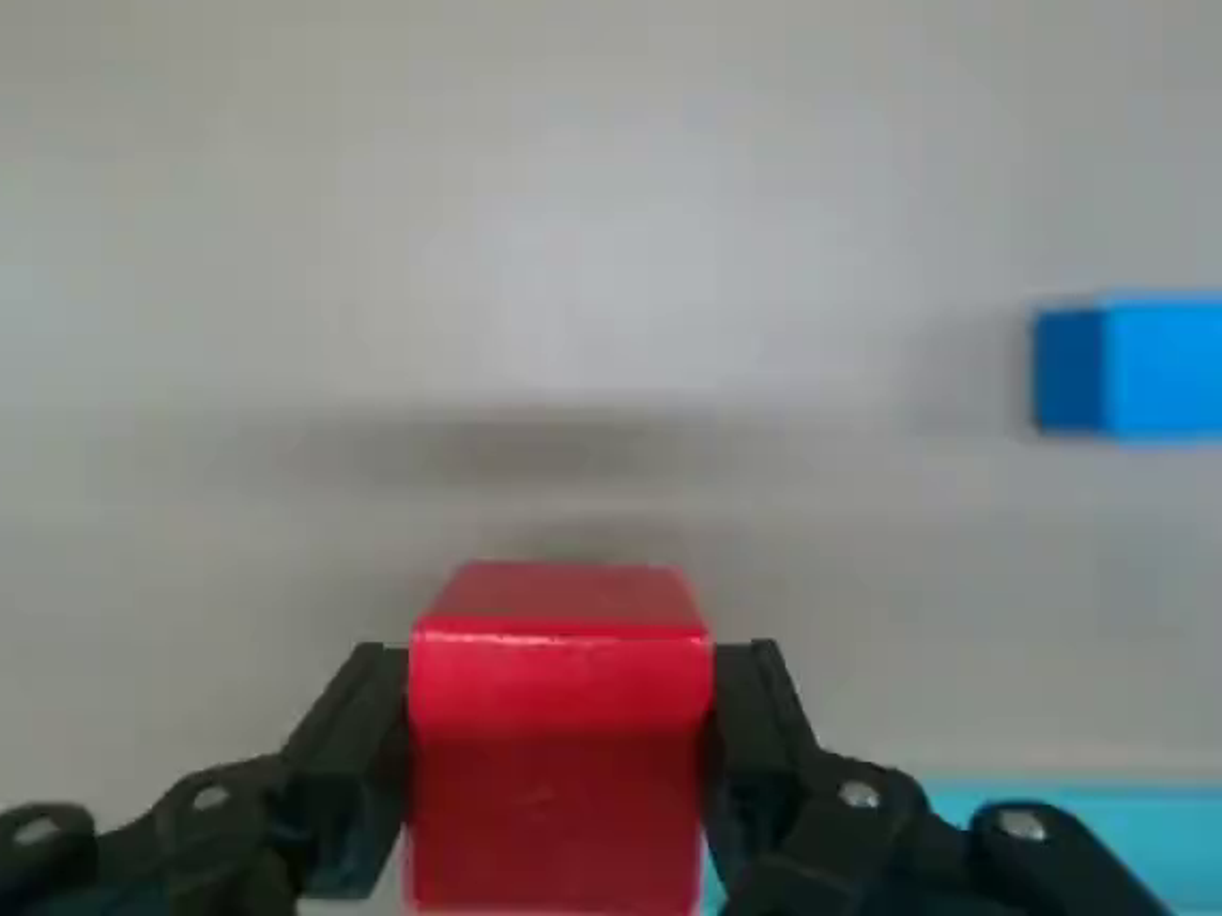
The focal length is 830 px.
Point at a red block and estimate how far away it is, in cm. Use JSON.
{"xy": [559, 679], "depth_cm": 12.2}
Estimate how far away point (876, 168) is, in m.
0.32
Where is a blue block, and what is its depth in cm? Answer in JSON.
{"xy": [1131, 369], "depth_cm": 27.4}
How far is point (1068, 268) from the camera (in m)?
0.32
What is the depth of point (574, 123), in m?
0.31
